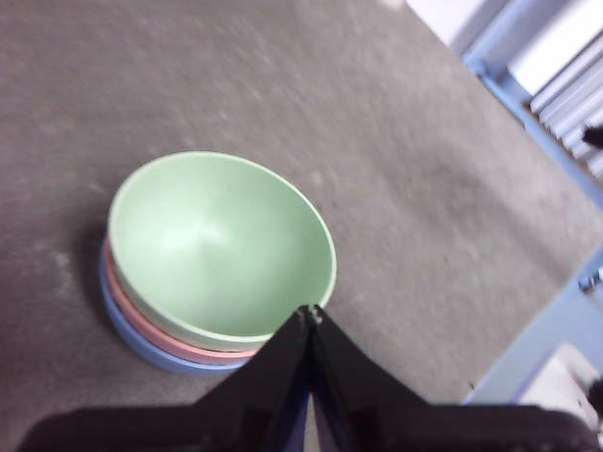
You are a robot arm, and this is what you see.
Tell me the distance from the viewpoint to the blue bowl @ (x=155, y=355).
0.286 m
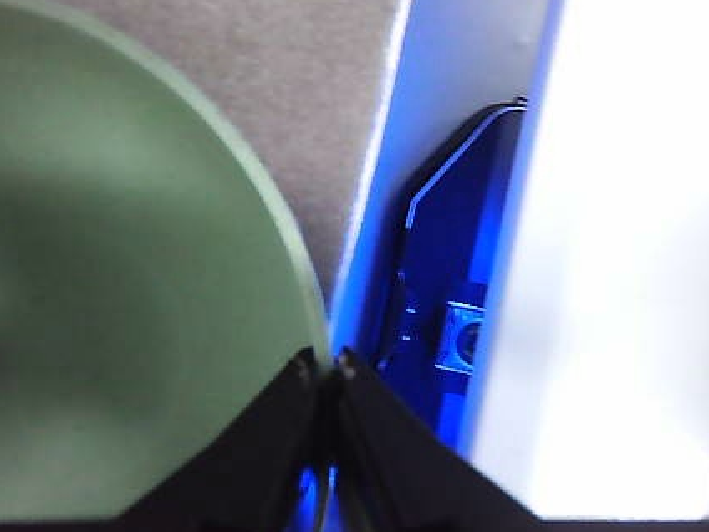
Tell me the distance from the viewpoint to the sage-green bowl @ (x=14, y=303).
0.176 m
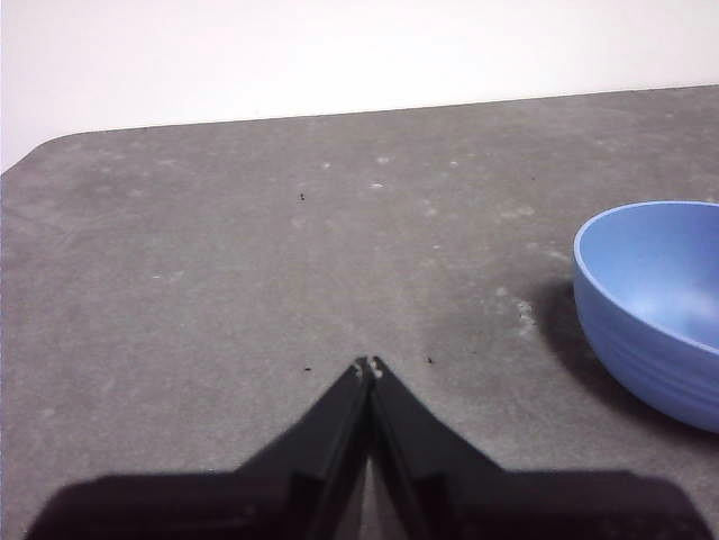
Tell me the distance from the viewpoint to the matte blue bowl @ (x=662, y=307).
0.317 m
